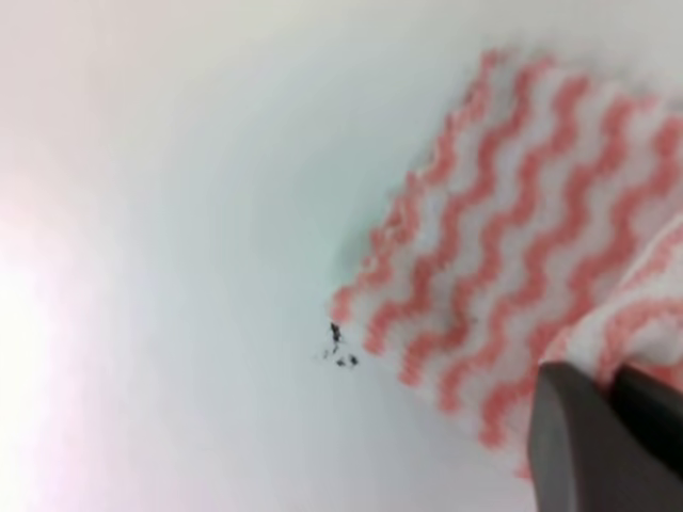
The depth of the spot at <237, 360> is 23 centimetres.
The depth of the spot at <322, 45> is 23 centimetres.
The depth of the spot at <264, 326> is 23 centimetres.
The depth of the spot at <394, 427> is 20 centimetres.
